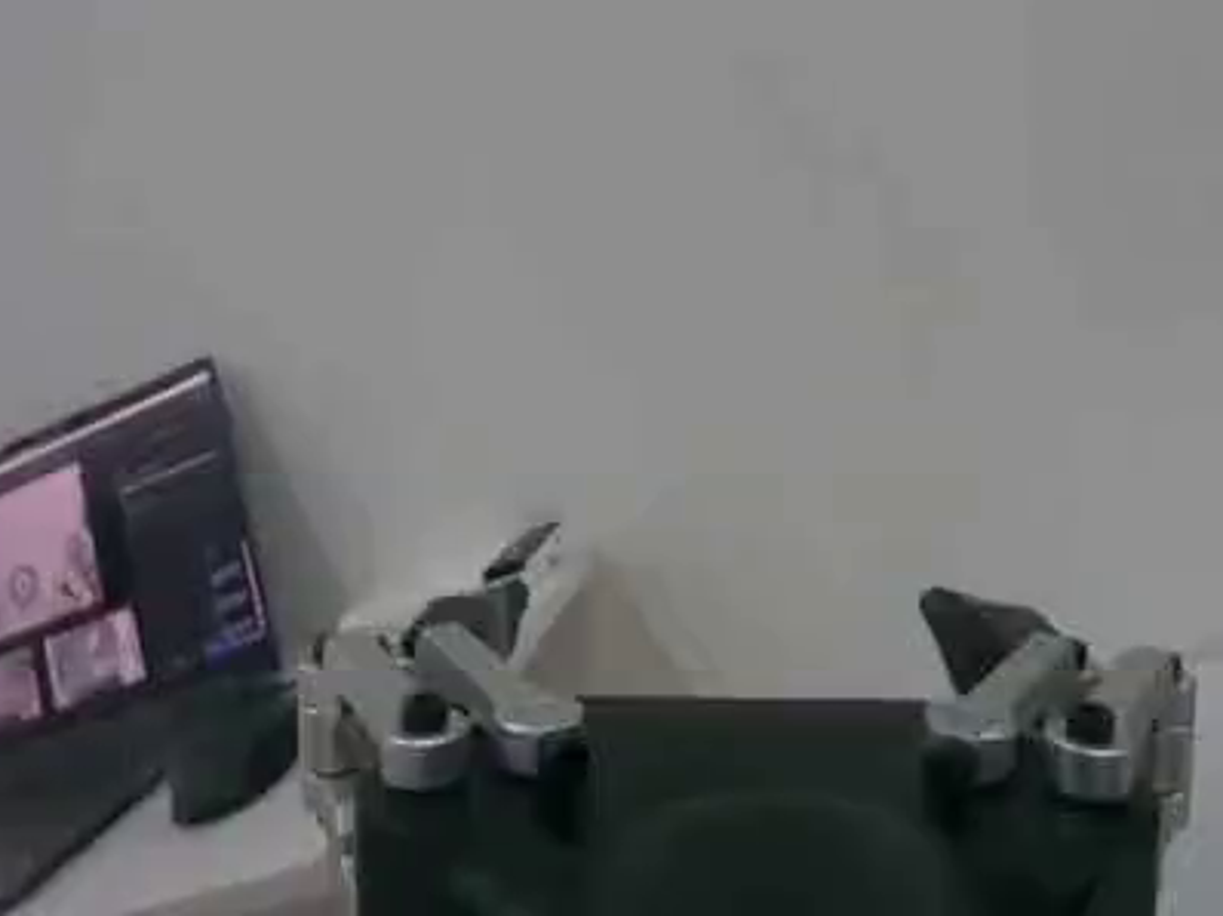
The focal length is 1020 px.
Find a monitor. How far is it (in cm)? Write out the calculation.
Location: (81, 539)
Endpoints: (36, 436), (122, 705)
Apparent size = sqrt((122 - 36)^2 + (705 - 436)^2) = 282 px
True size ≈ 24.7 cm
Depth = focal length * true size / apparent size = 1020 * 24.7 / 282 = 89.3 cm
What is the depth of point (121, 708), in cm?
83.2
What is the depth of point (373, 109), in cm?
76.5
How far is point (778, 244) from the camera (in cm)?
69.9
